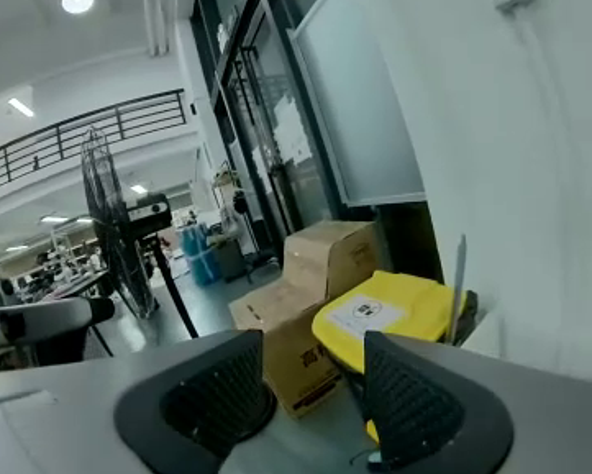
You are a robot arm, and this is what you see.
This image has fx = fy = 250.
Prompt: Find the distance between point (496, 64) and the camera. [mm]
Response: 350 mm.

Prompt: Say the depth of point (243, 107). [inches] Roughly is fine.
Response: 95 in.

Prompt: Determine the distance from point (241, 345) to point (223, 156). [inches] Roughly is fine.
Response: 147 in.

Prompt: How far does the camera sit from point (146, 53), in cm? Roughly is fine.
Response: 356 cm.

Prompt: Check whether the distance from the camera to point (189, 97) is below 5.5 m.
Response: Yes.

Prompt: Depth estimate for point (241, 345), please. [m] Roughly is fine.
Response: 0.09 m.

